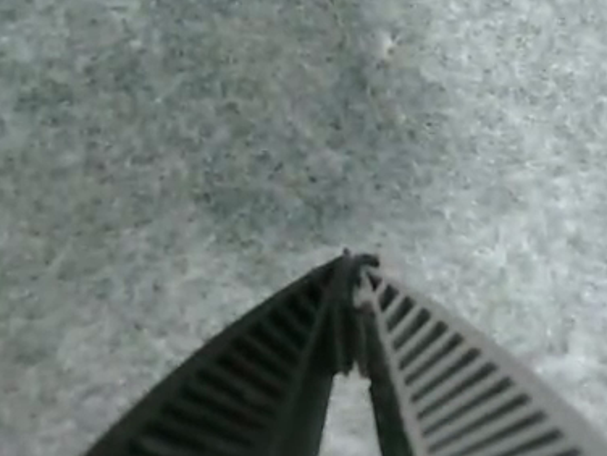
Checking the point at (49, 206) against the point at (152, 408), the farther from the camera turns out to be the point at (49, 206).
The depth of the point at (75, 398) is 15 cm.
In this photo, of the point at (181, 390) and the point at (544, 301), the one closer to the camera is the point at (181, 390).
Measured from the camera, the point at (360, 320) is 12 cm away.
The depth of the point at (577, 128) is 16 cm.
